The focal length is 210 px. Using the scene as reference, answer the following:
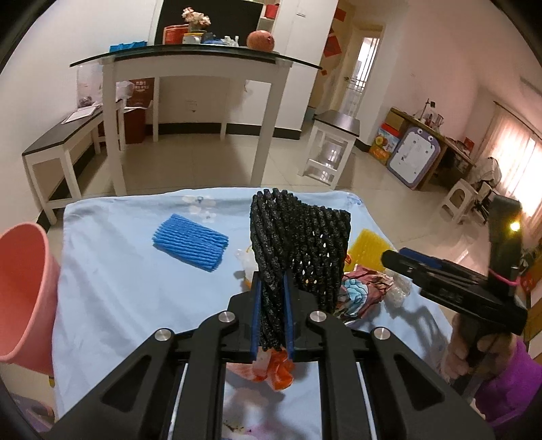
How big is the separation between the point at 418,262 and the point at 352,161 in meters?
2.147

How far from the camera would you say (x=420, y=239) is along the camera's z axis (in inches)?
52.65

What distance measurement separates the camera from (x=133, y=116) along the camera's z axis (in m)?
1.220

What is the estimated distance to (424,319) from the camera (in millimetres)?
224

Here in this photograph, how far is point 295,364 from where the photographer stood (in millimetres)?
172

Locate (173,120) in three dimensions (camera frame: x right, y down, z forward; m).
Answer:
(-0.862, -0.906, 1.527)

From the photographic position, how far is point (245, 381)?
0.495ft

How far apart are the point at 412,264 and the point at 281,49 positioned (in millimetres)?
1985

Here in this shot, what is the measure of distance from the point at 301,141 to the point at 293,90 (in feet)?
1.835

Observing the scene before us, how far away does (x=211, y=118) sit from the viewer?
1.652m

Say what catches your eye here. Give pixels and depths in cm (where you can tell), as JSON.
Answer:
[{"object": "orange wrapper", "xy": [278, 369], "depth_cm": 13.5}, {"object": "blue foam net", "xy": [191, 242]}, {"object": "black foam net", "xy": [301, 237]}, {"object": "pink bin", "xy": [24, 291]}, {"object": "glass-topped white table", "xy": [190, 58]}, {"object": "light blue cloth", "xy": [119, 288], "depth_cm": 17.9}]

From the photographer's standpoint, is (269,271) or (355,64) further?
(355,64)

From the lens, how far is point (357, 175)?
1813 mm

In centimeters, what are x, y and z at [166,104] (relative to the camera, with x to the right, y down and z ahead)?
(-89.8, -101.0, 140.1)

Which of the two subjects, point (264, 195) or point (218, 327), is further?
point (264, 195)

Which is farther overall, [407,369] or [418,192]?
[418,192]

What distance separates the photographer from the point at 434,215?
174.3 centimetres

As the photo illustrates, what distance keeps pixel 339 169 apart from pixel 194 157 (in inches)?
40.34
